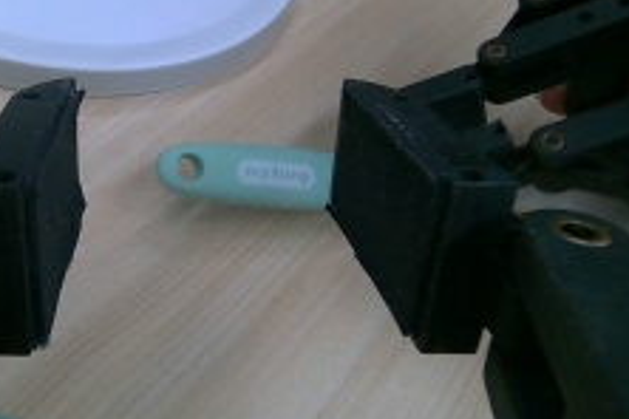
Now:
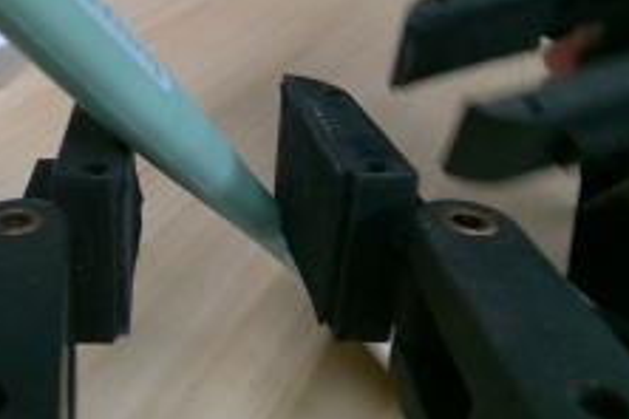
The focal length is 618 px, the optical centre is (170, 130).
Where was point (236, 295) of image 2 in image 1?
hidden
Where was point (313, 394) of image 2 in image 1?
hidden
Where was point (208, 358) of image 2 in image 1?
hidden
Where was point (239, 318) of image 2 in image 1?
hidden
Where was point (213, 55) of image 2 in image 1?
[418, 19]
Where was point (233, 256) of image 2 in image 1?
hidden
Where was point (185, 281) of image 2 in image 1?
hidden
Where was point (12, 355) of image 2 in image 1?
on the gripper
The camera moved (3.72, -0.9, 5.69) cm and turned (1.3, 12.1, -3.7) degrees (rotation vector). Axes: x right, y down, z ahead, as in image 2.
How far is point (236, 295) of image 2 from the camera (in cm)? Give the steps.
In image 1: hidden, so can't triangulate
Depth by eye ≈ 17.4 cm
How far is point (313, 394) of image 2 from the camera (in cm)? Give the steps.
In image 1: hidden, so can't triangulate
Depth by eye ≈ 16.6 cm
